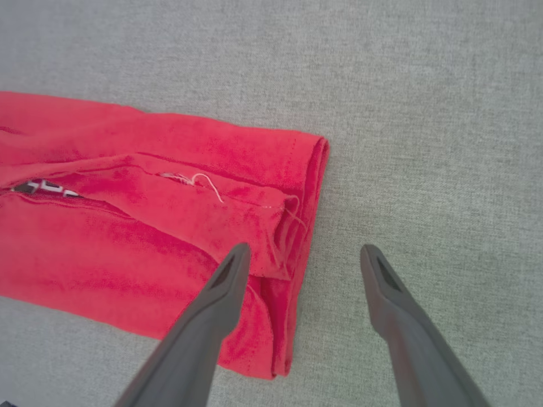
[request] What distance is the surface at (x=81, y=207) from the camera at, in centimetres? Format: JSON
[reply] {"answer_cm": 18.2}
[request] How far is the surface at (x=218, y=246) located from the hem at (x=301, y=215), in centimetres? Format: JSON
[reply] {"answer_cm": 4.5}
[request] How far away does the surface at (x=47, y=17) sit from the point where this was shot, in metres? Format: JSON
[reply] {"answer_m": 0.241}
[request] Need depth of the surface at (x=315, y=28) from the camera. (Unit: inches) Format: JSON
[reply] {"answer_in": 6.5}
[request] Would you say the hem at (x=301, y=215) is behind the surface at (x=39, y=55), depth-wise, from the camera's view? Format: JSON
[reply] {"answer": false}
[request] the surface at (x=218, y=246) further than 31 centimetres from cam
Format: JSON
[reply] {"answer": false}
